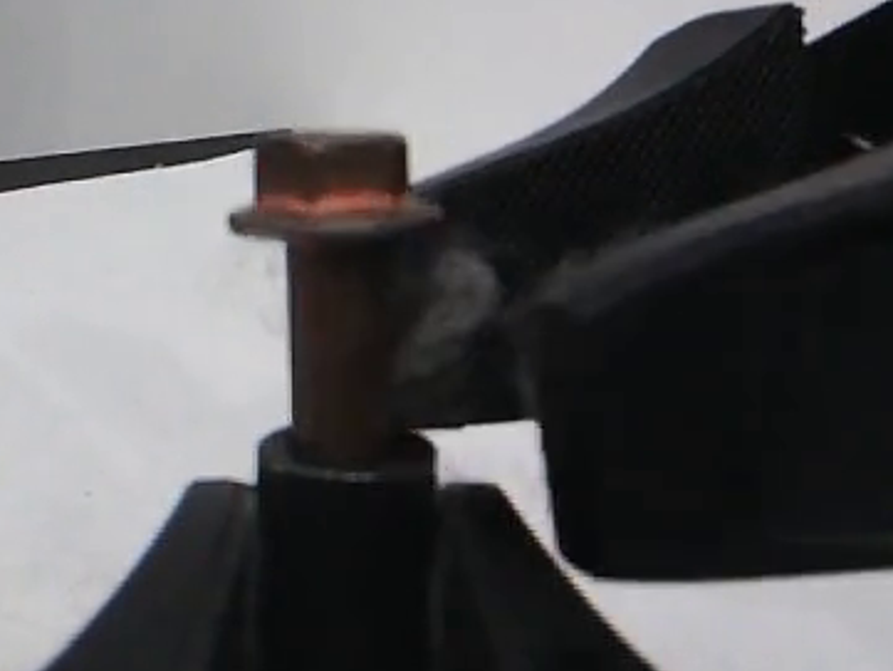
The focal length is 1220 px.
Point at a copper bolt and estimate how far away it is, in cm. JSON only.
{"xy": [332, 281], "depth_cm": 10.8}
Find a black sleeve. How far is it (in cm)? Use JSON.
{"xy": [342, 615], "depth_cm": 10.5}
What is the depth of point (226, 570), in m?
0.095
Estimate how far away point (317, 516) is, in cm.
10.5
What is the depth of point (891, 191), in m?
0.093
